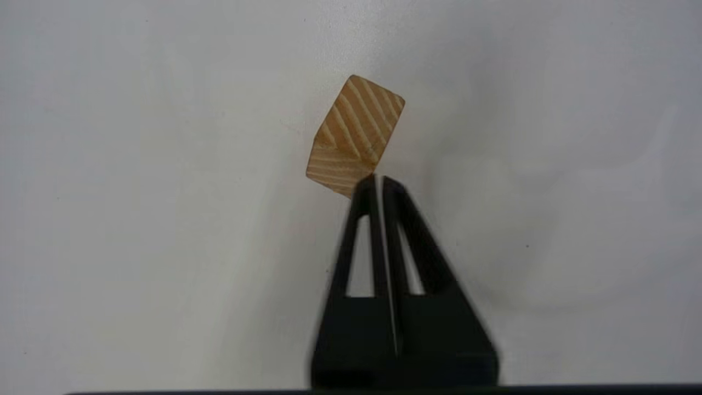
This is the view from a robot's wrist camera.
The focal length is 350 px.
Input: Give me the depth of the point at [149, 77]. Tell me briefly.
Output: Somewhere near 151 mm.
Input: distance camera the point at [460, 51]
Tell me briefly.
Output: 135 mm from the camera.
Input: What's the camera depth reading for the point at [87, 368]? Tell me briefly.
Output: Roughly 214 mm.
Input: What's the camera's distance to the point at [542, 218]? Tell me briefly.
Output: The camera is 153 mm from the point at [542, 218].
